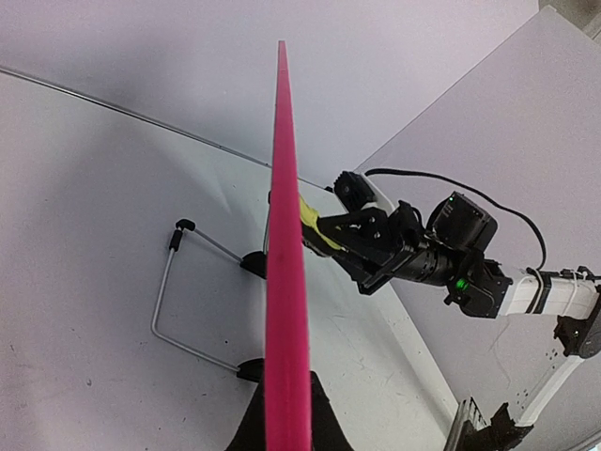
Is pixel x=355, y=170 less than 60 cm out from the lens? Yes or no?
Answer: No.
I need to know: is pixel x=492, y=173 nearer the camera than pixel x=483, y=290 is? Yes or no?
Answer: No.
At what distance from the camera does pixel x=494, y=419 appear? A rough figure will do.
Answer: As far as I can tell, pixel x=494, y=419 is 48 cm from the camera.
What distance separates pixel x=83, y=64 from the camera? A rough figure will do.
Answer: From the lens, pixel x=83, y=64 is about 36 cm away.
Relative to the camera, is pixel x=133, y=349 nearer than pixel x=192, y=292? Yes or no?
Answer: Yes.
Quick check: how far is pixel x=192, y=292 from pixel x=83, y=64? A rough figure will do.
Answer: The 3D distance between pixel x=192, y=292 and pixel x=83, y=64 comes to 37 cm.
